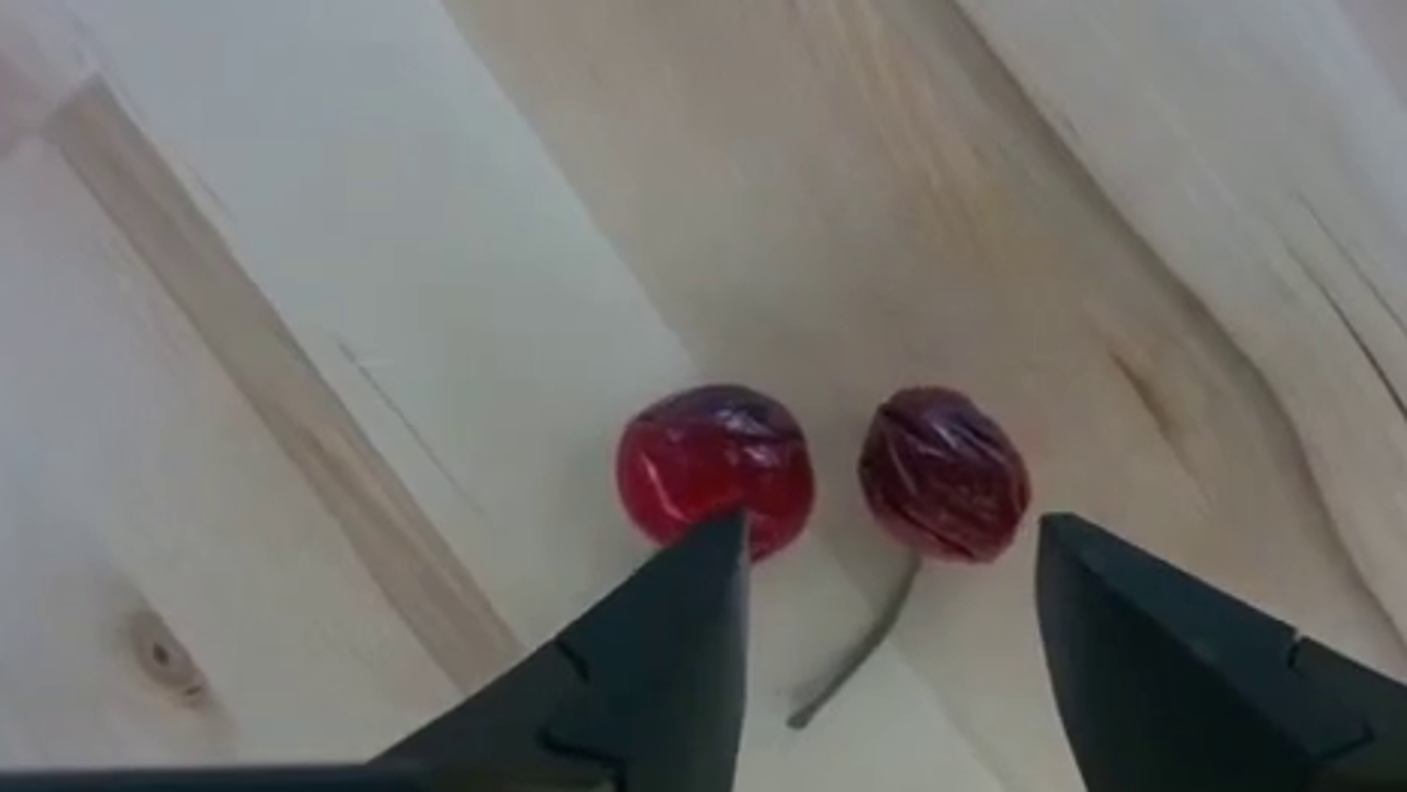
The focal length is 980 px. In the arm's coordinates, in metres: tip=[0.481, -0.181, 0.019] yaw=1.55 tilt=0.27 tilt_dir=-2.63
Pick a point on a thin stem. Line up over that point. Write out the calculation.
Thin stem: pixel (845, 664)
Going straight down, the gripper lands at: (922, 540)
Error right in the image ≈ -0.012 m
Error up in the image ≈ -0.021 m
Image right, in the arm's axes = (cos(yaw), sin(yaw)) = (cos(1.55), sin(1.55)) = (0.021, 1.000)
Image up, in the arm's axes = (-sin(yaw), cos(yaw)) = (-1.000, 0.021)
Move = error right * image right + error up * image up = -0.012 * (0.021, 1.000) + (-0.021) * (-1.000, 0.021) = (0.021, -0.012) m
Goal = tip + move = (0.481, -0.181) + (0.021, -0.012) = (0.502, -0.193) m
Length of the move = sqrt(0.021^2 + (-0.012)^2) = 0.024 m
Lined up before moving (within 0.02 m)? 0.024 >= 0.02, so no
